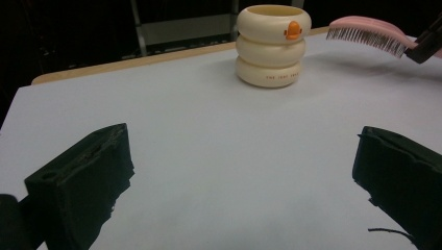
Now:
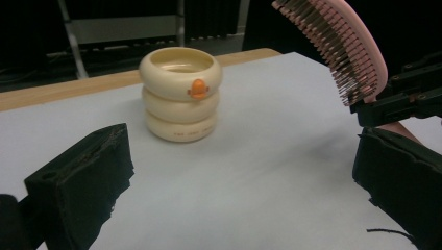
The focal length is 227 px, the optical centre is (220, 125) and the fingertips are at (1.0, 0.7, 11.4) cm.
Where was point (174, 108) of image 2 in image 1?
[268, 51]
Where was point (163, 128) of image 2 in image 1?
[256, 73]
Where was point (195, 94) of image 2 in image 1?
[290, 34]
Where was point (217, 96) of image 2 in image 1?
[304, 45]
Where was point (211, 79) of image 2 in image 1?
[303, 23]
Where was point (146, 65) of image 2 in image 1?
[244, 13]
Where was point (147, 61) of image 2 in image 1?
[245, 11]
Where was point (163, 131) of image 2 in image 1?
[256, 75]
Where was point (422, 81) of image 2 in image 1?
out of view
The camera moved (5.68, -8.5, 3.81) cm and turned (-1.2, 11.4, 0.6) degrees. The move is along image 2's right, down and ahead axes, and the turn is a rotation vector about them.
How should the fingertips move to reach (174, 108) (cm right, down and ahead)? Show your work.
Same point in image 1: (268, 51)
Lens distortion: small
Without the rotation = (268, 51) rotated by (1.2, -11.4, -0.6) degrees = (222, 47)
Disparity in y = 47 - 108 = -61 px
Pixels from centre = 47 - 125 = -78 px
Depth = (focal length * move down - pixels from centre * move ahead) / disparity = (227 * (-8.5) - (-78) * 3.81) / (-61) = (-1929.5 - (-297.18)) / (-61) = -1632.32 / (-61) = 26.8 cm
Right of the camera = (x - centre x) * depth / focal length = (174 - 220) * 26.8 / 227 = -5.4 cm
Down from the camera = (y - centre y) * depth / focal length = (108 - 125) * 26.8 / 227 = -2.0 cm
From the fingertips = (right, down, depth) - fingertips = (-5.4, -2.0, 26.8) - (1.0, 0.7, 11.4) = (-6.4, -2.7, 15.4) cm
Between the fingers? no
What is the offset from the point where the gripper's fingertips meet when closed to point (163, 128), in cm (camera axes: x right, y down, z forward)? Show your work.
Same point in image 1: (256, 73)
Lens distortion: small
Without the rotation = (256, 73) rotated by (1.2, -11.4, -0.6) degrees = (210, 68)
Disparity in y = 68 - 128 = -60 px
Pixels from centre = 68 - 125 = -57 px
Depth = (focal length * move down - pixels from centre * move ahead) / disparity = (227 * (-8.5) - (-57) * 3.81) / (-60) = (-1929.5 - (-217.17)) / (-60) = -1712.33 / (-60) = 28.5 cm
Right of the camera = (x - centre x) * depth / focal length = (163 - 220) * 28.5 / 227 = -7.2 cm
Down from the camera = (y - centre y) * depth / focal length = (128 - 125) * 28.5 / 227 = 0.4 cm
From the fingertips = (right, down, depth) - fingertips = (-7.2, 0.4, 28.5) - (1.0, 0.7, 11.4) = (-8.2, -0.3, 17.1) cm
Between the fingers? no
